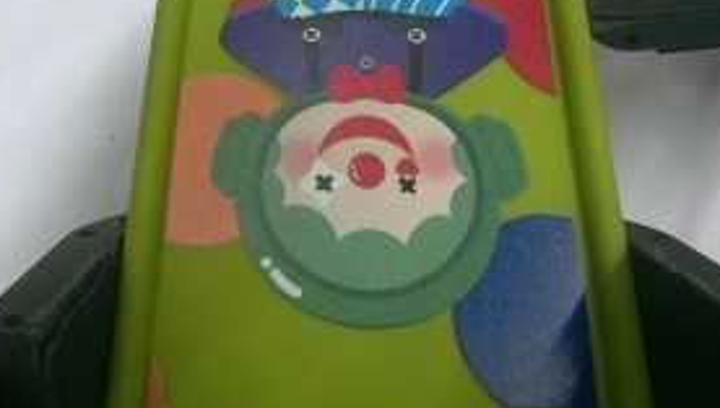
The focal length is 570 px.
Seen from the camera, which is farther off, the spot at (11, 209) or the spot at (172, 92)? spot at (11, 209)
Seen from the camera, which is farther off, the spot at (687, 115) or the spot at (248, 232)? spot at (687, 115)
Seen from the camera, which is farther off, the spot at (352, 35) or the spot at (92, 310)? spot at (352, 35)
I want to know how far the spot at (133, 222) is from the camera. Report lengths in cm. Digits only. 7.7
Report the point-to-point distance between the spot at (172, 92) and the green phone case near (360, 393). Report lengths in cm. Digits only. 5.1
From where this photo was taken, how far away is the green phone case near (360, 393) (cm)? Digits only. 7.1
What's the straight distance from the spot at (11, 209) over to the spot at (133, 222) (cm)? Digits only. 9.5
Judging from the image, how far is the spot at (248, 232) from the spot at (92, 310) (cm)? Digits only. 2.2
